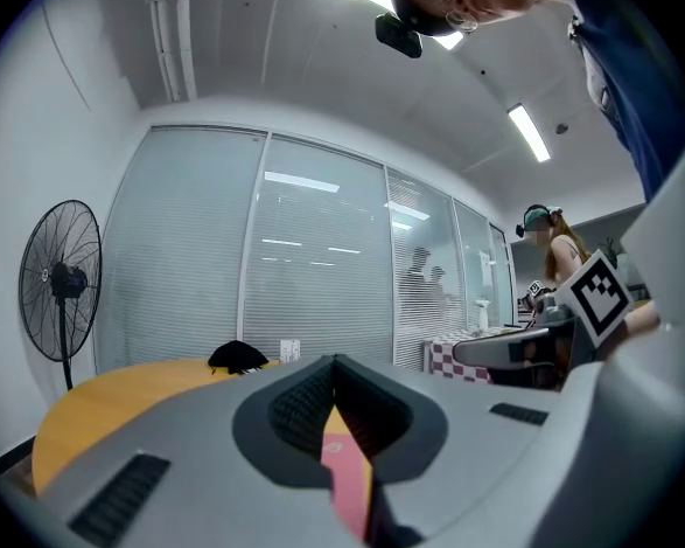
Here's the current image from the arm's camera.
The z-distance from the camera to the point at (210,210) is 86.5cm.
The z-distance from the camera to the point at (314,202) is 115.6cm.
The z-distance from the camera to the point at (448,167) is 204.4cm.
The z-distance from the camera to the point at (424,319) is 141.4cm.
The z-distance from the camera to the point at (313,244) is 111.0cm.
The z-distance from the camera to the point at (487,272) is 204.3cm.
